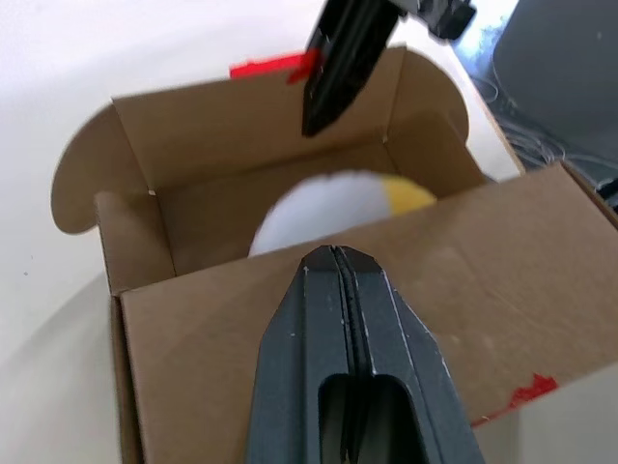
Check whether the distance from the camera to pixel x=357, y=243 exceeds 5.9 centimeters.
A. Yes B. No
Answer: A. Yes
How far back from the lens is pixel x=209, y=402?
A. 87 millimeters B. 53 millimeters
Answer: A. 87 millimeters
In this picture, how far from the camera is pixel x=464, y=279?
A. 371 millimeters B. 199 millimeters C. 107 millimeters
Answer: C. 107 millimeters
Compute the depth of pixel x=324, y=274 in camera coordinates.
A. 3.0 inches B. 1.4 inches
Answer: A. 3.0 inches
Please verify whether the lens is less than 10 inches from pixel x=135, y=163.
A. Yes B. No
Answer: A. Yes
